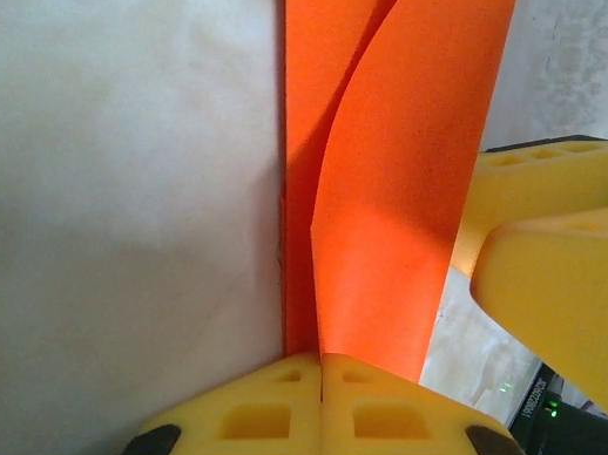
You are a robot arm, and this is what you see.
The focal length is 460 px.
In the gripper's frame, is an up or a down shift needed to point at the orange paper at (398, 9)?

up

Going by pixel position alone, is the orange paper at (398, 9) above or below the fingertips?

above

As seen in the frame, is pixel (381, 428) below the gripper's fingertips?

yes

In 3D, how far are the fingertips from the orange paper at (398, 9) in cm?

7.3

